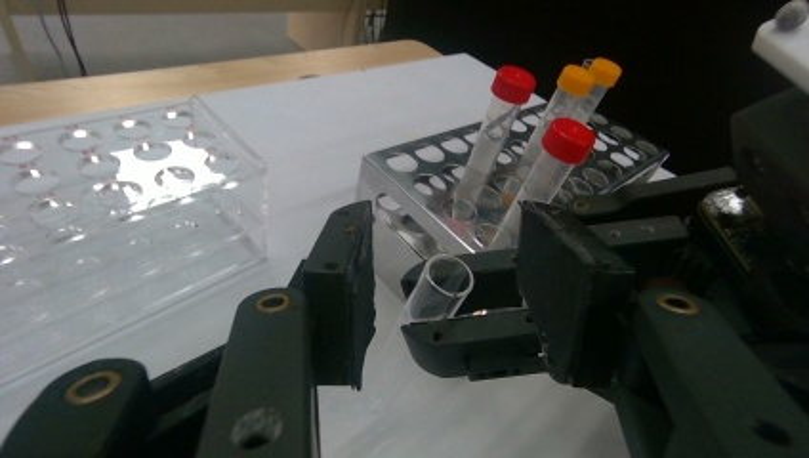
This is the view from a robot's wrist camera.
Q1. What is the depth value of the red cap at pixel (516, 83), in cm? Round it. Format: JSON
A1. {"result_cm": 21}

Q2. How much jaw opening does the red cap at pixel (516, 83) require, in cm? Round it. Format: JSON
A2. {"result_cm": 2}

